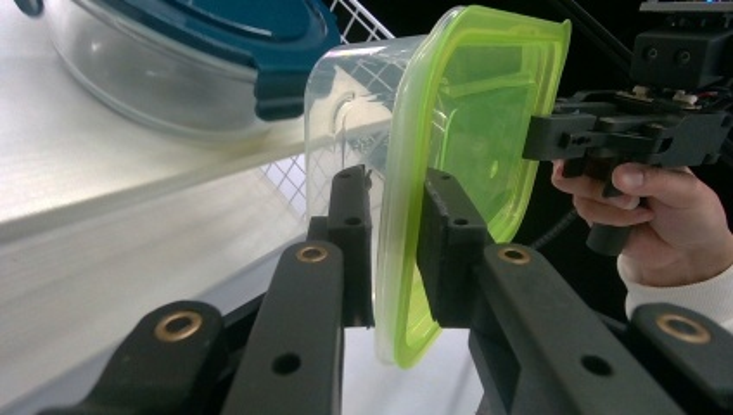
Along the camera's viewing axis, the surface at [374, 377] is 41 cm out.
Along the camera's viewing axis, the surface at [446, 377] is 46 cm out.
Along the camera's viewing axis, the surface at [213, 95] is 18 cm out.
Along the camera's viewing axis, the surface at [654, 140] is 20 cm out.
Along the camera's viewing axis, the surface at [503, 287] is 7 cm out.
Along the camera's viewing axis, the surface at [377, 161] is 13 cm out.
